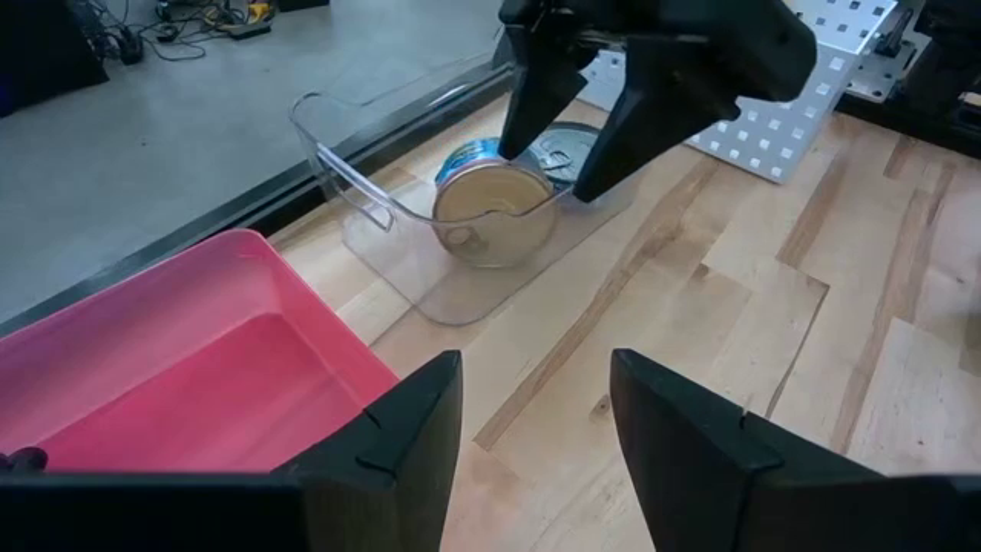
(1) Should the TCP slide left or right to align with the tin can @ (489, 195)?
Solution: Left
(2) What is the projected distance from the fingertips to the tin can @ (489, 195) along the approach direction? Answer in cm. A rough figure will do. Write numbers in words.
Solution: Twenty-four centimetres
